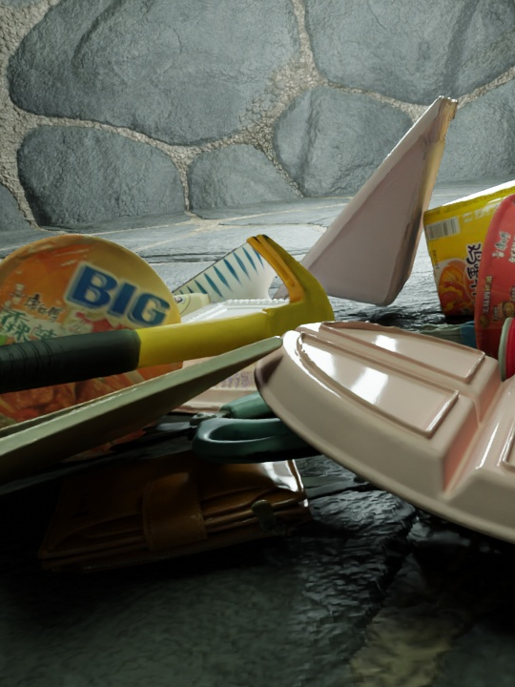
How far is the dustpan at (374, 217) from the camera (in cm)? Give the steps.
Edge pixels: (457, 101), (315, 275)
Real size ≈ 23.5 cm
Size in pixels = √((457 - 315)² + (275 - 101)²) = 225 px
Focal length ≈ 880 px
Depth = focal length × real size / size in pixels = 880 × 23.5 / 225 = 91.9 cm
